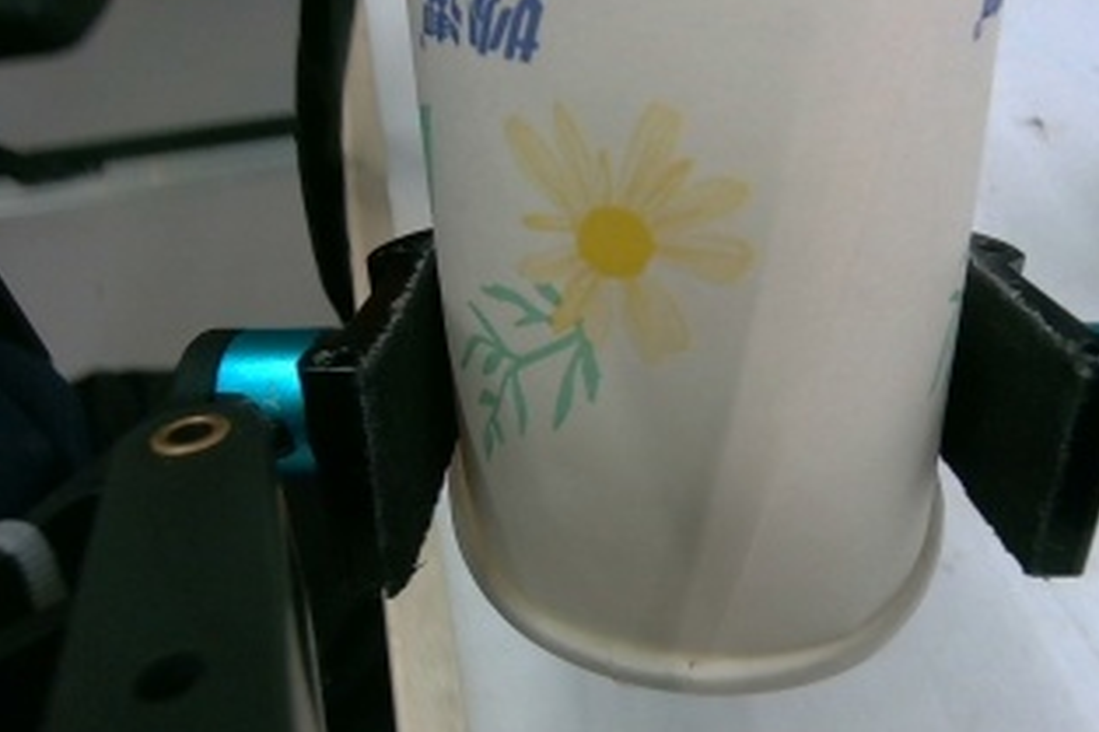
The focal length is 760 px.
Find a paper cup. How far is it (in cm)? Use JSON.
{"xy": [705, 68], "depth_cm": 6.4}
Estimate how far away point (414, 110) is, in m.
0.33
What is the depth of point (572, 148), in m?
0.07
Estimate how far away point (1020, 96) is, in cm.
32.4
